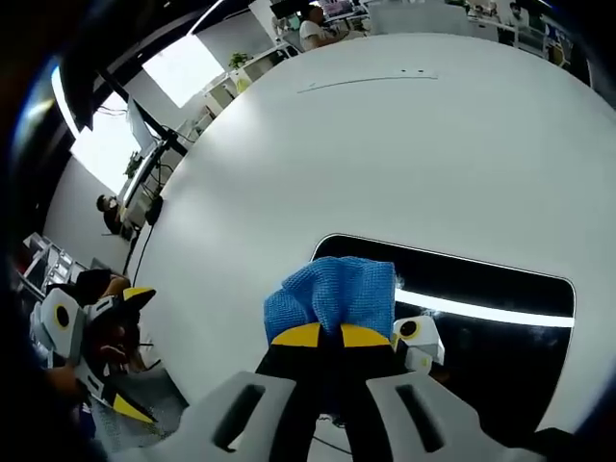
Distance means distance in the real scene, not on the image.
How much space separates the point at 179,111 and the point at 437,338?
547.8cm

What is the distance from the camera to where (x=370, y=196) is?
6.91 inches

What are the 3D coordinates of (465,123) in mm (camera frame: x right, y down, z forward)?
(173, -131, 167)

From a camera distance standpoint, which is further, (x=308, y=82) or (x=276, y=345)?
(x=308, y=82)

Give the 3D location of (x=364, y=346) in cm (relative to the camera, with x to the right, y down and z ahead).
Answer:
(2.1, 5.3, 8.2)

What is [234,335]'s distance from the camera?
167 mm

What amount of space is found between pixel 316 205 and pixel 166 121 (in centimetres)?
524.9

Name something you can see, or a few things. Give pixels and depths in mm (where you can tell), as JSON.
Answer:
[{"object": "bunched blue cleaning cloth", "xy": [335, 292], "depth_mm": 111}, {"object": "mirror", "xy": [491, 293]}]

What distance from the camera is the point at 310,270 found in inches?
4.71

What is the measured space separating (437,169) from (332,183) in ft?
0.346

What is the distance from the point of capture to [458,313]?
0.101 meters

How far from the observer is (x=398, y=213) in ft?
0.514

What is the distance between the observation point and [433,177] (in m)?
0.157

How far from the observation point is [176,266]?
0.868 ft

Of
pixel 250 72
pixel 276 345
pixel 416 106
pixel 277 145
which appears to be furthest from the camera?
pixel 250 72

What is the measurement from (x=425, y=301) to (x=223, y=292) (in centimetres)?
19.3

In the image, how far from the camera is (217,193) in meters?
0.298

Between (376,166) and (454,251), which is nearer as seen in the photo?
(454,251)
